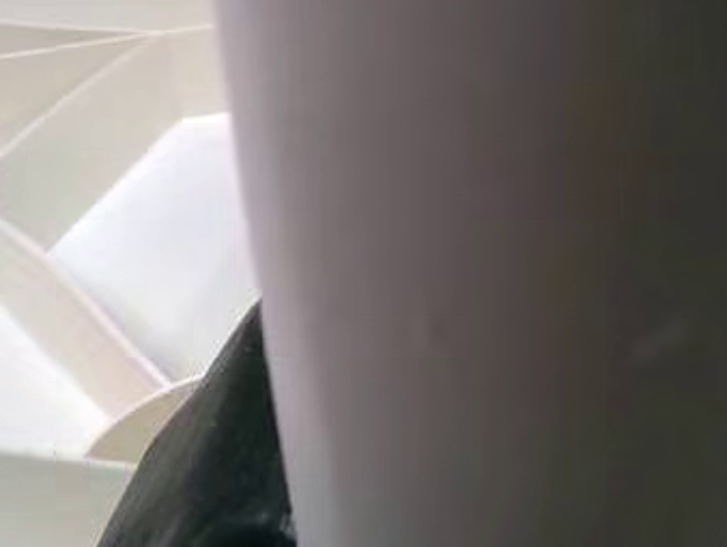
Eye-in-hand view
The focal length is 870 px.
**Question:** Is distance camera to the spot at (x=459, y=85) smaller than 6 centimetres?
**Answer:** Yes.

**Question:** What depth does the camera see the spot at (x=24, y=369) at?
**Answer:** About 17.5 centimetres.

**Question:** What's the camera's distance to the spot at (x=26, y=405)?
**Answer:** About 16.5 centimetres.

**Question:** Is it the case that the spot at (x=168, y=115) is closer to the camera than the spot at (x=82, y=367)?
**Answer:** No.

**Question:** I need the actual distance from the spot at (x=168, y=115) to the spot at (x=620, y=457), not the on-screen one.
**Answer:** About 23.2 centimetres.

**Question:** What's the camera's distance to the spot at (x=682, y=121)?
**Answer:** About 4.1 centimetres.

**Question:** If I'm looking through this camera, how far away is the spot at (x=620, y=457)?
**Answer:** About 5.1 centimetres.

